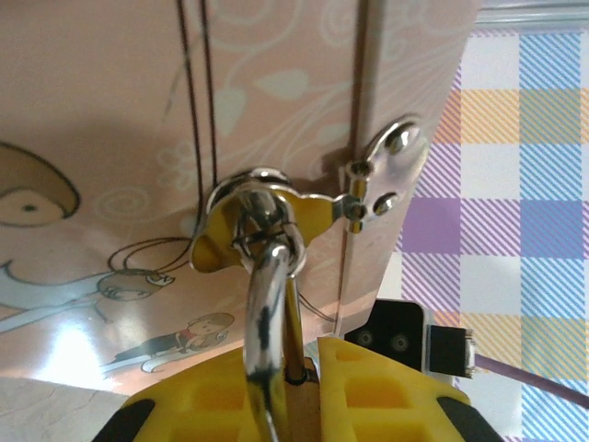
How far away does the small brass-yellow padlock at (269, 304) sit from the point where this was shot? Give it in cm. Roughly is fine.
5
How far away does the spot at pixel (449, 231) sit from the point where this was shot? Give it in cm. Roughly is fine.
56
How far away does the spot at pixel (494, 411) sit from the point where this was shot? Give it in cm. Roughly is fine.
53
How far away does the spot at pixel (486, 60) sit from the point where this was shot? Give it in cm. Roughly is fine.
58
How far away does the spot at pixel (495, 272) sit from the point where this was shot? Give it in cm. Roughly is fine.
55
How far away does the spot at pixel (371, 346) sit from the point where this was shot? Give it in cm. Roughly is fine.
19
